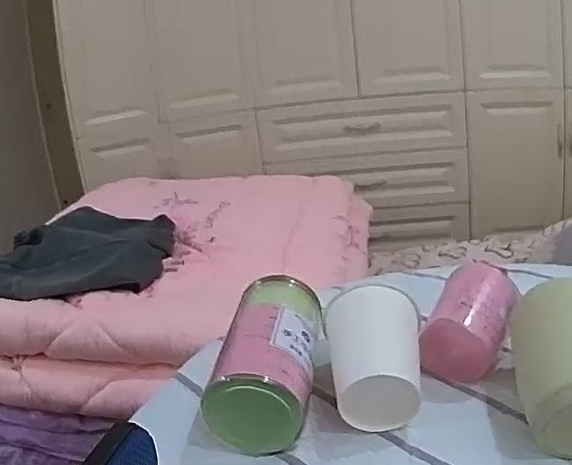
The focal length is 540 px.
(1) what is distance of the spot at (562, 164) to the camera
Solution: About 6.3 ft
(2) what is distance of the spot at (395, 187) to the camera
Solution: About 6.8 ft
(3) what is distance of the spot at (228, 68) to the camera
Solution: About 6.5 ft
